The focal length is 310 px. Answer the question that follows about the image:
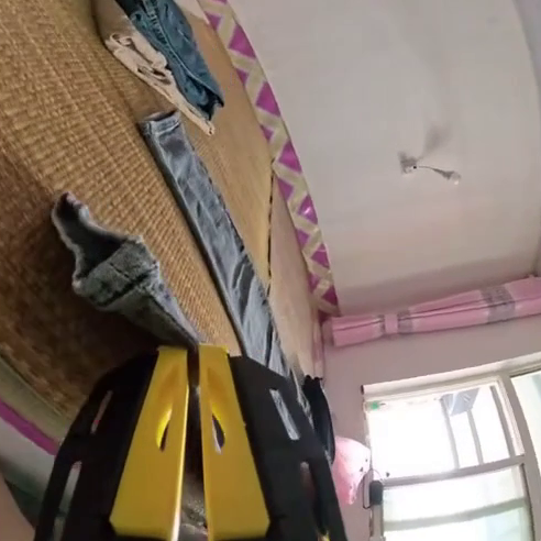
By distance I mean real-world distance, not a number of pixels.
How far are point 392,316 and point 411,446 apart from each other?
1.354 metres

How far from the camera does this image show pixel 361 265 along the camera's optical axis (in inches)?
131.99

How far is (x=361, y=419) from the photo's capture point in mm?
2733

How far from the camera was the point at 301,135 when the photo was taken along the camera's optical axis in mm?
2622

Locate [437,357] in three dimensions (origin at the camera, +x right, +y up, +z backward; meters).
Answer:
(1.778, -0.806, -2.982)

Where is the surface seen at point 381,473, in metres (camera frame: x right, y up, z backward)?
(1.139, -1.793, -2.439)

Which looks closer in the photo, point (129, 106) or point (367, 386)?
point (129, 106)

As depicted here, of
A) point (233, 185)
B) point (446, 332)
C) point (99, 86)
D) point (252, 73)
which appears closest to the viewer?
point (99, 86)

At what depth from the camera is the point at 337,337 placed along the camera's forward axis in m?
3.384

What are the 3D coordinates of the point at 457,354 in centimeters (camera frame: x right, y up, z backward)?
(201.4, -75.7, -294.5)

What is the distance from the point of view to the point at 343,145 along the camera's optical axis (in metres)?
2.661

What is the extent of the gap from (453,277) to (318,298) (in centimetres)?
160.3

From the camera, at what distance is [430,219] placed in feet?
9.821

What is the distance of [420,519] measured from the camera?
199.7cm

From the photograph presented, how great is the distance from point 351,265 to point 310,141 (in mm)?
1358

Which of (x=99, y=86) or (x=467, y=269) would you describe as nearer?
(x=99, y=86)

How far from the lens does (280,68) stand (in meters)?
2.293

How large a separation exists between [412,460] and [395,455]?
0.182 meters

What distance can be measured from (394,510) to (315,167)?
3093 mm

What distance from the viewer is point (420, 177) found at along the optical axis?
108.60 inches

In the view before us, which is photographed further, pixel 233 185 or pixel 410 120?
pixel 410 120

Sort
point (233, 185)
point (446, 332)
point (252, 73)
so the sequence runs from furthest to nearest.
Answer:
point (446, 332), point (252, 73), point (233, 185)

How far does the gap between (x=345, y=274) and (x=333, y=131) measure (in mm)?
1497
